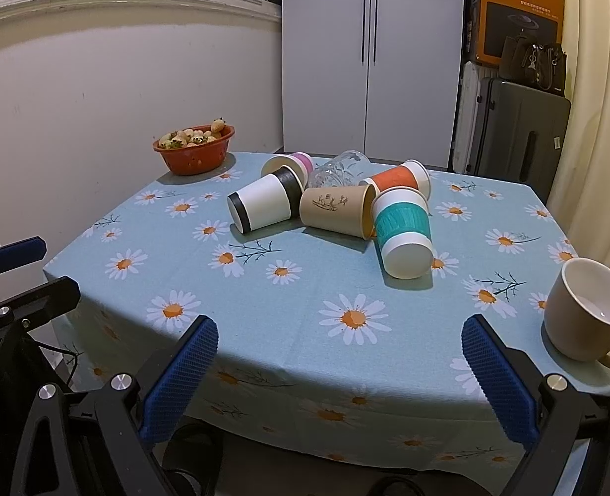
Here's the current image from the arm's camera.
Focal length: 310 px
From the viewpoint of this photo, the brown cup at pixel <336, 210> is 0.363 m away.
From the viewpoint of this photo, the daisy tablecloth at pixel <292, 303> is 0.302 m away.
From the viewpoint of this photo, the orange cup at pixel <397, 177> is 0.409 m away.
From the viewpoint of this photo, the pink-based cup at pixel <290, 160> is 0.447 m away.
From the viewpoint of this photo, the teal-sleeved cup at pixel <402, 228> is 0.303 m away.
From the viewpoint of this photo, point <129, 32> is 0.609 m away.
